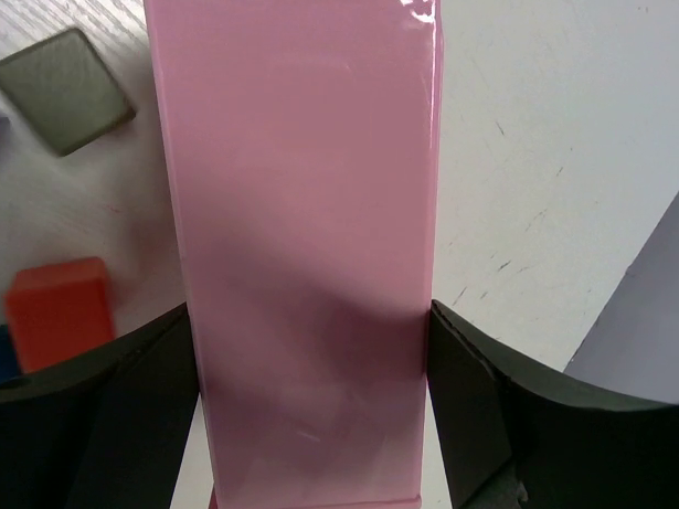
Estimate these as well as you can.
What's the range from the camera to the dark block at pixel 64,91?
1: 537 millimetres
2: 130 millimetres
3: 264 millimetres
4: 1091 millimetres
2
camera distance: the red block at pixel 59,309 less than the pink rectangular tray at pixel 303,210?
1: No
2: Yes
1
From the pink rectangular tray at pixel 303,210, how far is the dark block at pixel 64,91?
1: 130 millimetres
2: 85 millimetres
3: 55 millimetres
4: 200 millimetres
2
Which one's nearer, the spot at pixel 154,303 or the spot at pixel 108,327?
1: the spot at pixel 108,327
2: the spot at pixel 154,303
1
